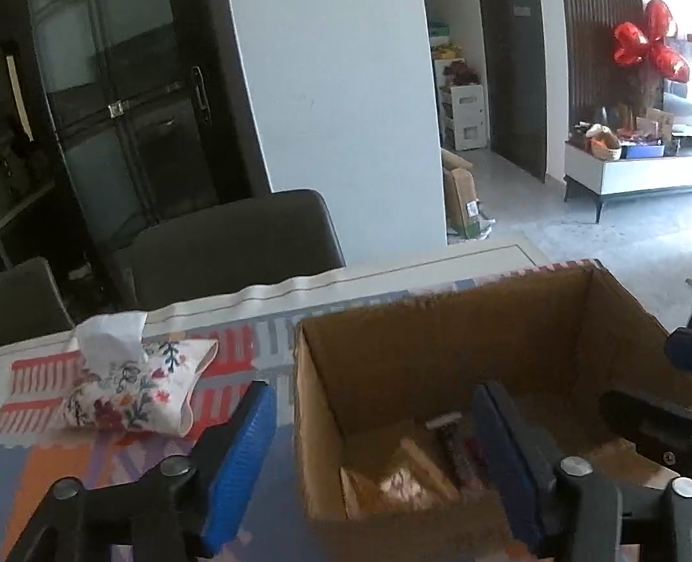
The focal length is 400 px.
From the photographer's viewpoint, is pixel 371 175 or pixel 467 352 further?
pixel 371 175

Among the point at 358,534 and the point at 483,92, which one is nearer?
the point at 358,534

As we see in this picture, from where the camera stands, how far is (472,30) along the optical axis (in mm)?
2879

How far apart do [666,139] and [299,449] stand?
8.826 feet

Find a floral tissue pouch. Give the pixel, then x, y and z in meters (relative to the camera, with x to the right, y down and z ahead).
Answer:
[139,391], at (-0.221, 0.116, 0.374)

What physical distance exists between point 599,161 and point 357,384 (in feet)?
6.89

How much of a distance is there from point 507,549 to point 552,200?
2.44m

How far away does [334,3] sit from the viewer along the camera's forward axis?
1004 mm

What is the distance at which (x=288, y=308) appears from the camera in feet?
1.79

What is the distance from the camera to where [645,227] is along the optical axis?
1820 millimetres

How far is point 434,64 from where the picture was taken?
325.6 centimetres

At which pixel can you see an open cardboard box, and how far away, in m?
[445,339], 0.287 m

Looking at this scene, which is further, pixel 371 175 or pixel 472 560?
pixel 371 175

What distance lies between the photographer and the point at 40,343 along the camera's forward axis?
593 millimetres

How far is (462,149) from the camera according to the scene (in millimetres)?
3339

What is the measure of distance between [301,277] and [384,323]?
35.3 cm

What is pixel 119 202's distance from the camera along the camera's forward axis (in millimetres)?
1359

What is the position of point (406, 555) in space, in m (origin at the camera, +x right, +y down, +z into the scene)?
(0.034, 0.164, 0.196)

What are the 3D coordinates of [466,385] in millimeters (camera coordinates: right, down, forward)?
(102, 88, 321)
